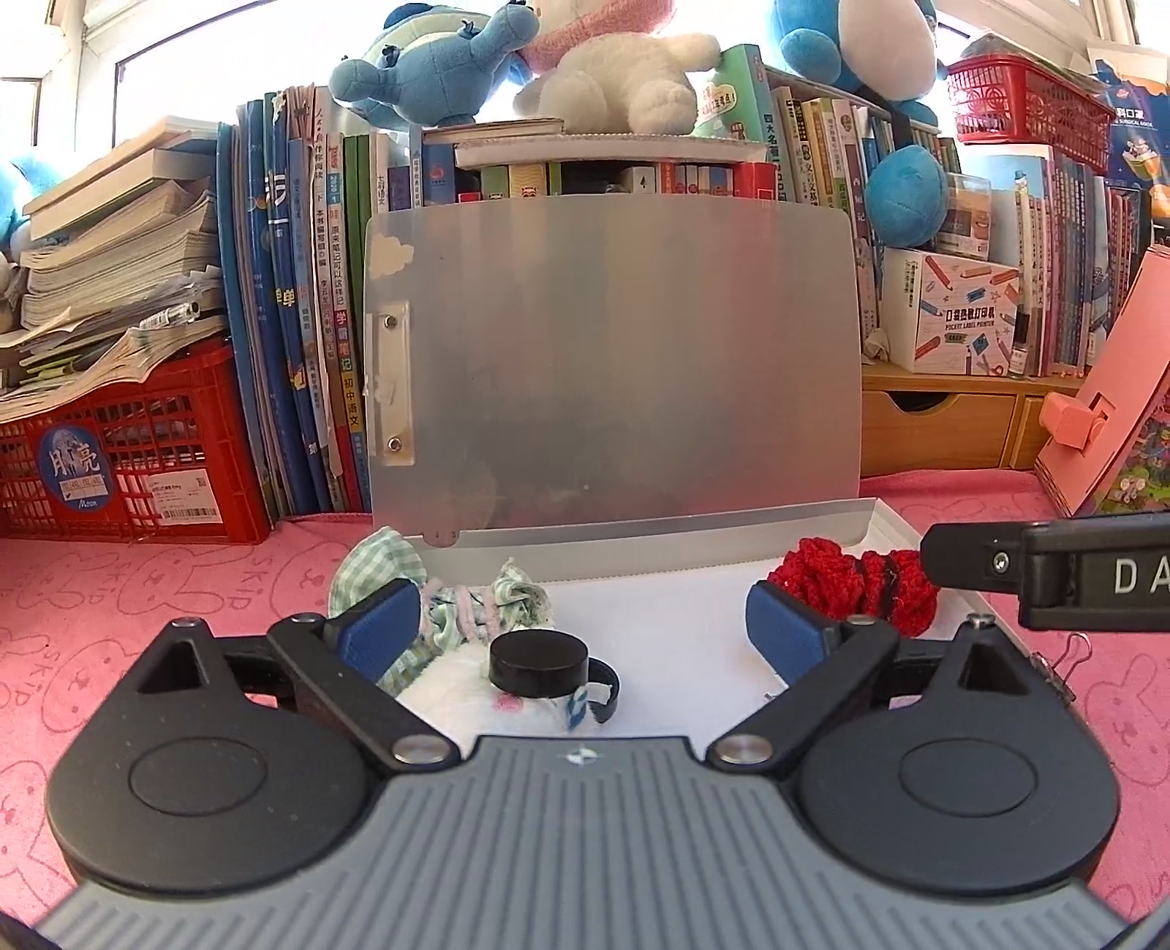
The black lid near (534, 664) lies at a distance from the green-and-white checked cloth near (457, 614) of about 2.6 inches.
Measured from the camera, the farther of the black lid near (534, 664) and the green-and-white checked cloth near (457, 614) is the green-and-white checked cloth.
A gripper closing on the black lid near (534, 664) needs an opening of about 1.2 inches.
